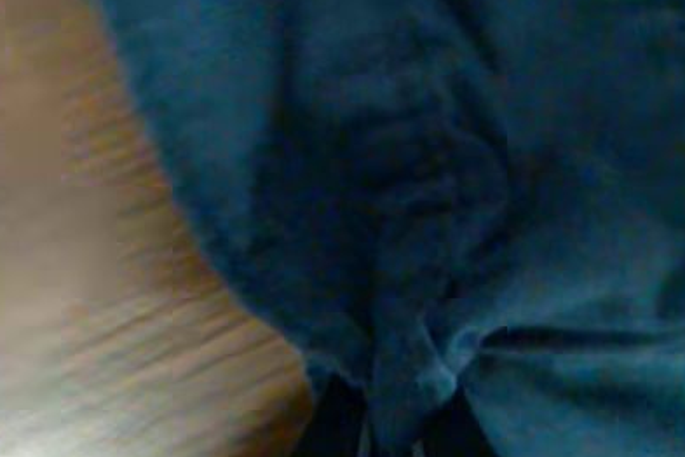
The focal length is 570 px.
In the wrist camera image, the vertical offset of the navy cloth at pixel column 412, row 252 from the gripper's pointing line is 8 millimetres up.
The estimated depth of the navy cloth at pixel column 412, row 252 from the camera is 111 millimetres.
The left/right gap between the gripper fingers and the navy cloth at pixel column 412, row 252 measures 4 millimetres to the right.
